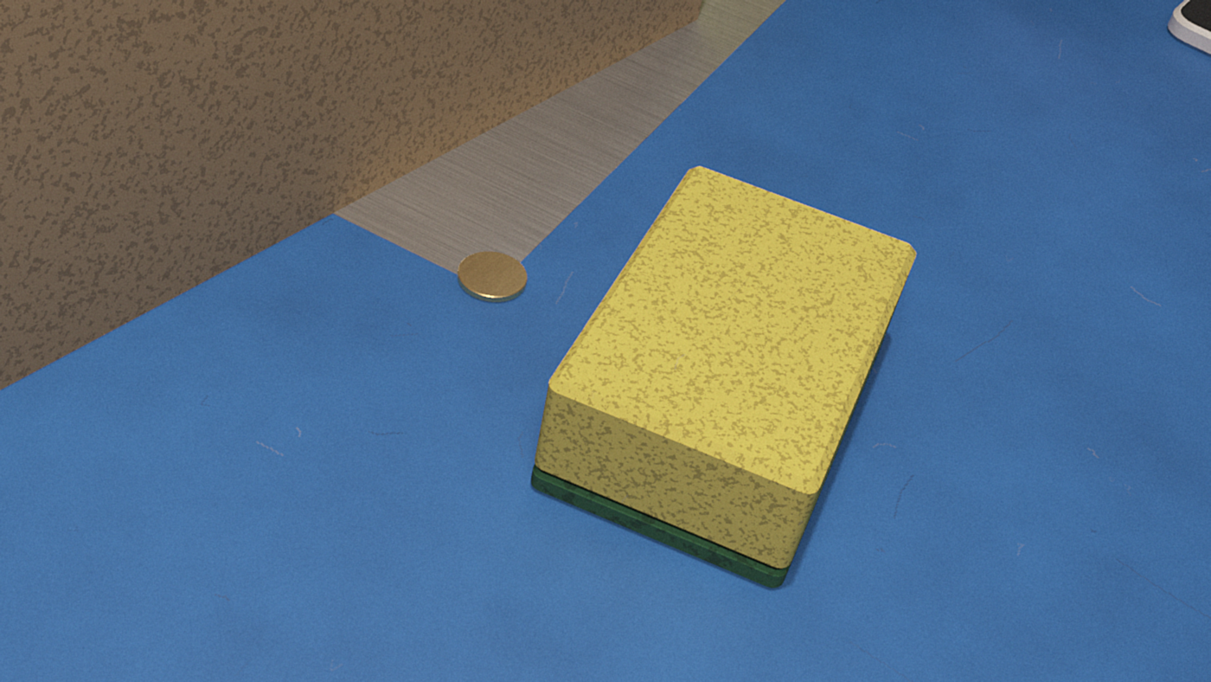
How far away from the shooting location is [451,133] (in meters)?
0.43

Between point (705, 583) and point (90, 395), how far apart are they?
14.5 cm

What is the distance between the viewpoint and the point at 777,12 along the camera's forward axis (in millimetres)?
522

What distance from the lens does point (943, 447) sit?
378mm

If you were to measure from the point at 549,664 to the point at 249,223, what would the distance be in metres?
0.14

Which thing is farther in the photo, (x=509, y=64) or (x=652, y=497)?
(x=509, y=64)

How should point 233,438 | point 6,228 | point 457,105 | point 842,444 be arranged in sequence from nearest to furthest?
point 6,228 < point 233,438 < point 842,444 < point 457,105

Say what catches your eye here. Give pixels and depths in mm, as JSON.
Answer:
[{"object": "coin", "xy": [492, 276], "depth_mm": 394}]

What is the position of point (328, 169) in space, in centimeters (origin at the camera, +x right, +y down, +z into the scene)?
(-7.2, -4.4, 39.4)

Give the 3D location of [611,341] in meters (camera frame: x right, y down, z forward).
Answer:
(0.001, 0.000, 0.335)

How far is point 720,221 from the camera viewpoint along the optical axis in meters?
0.37

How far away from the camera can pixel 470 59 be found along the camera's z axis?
0.42 m

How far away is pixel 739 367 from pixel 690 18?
0.669 feet

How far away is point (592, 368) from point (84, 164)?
0.12m

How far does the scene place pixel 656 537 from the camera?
33.9 cm

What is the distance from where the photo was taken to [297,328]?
0.37 meters

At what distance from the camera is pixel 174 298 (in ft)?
1.22

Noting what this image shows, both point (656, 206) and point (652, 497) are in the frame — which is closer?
point (652, 497)
